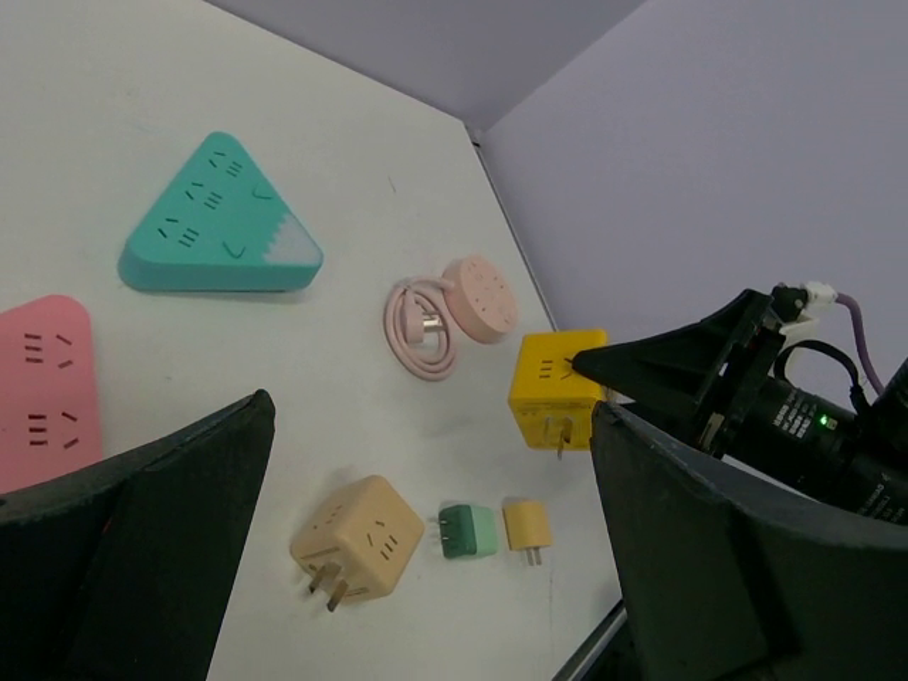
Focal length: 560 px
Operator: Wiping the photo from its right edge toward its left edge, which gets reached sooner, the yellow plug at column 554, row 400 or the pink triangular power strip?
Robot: the yellow plug
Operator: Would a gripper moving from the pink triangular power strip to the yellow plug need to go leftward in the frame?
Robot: no
